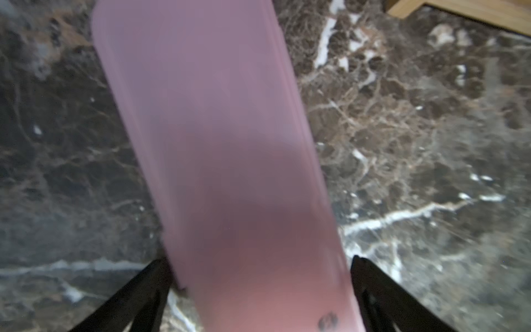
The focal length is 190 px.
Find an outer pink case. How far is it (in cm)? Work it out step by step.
Location: (196, 62)
Edge pixels: (150, 189), (312, 141)
Size in the image = √((312 − 150)² + (189 − 141)²) = 169 px
True size ≈ 8.7 cm
Distance from the camera = focal length × true size / size in the image = 190 × 8.7 / 169 = 9.8 cm
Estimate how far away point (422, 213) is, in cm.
11.4
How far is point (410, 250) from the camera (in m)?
0.12
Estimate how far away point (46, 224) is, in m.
0.09
